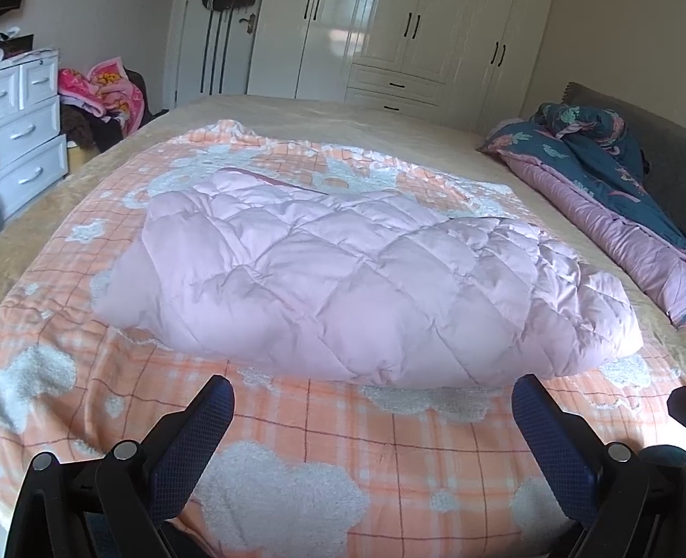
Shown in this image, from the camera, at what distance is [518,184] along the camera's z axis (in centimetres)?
111.6

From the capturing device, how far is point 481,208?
0.76 meters

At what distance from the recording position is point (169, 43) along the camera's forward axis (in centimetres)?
249.1

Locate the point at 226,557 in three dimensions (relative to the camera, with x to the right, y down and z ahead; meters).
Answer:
(-0.089, 0.196, 0.173)

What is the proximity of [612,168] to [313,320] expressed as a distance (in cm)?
137.9

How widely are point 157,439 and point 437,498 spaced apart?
0.25 m

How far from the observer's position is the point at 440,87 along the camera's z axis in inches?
100.09

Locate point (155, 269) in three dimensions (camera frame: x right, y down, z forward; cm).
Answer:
(-13.9, -0.8, 22.7)

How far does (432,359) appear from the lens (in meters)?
0.26

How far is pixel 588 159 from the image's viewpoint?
1.09 m

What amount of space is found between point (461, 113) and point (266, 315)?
3.08 m

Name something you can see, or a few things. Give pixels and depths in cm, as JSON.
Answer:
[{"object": "orange checked blanket", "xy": [316, 460], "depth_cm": 24.4}, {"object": "pink quilted coat", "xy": [372, 282], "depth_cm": 27.0}]

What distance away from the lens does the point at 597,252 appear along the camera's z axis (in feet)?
2.46

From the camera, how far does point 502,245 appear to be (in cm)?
38.1

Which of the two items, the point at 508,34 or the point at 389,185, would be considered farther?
the point at 508,34

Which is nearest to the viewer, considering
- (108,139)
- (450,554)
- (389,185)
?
(450,554)

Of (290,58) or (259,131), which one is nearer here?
(259,131)

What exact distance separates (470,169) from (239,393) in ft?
3.61
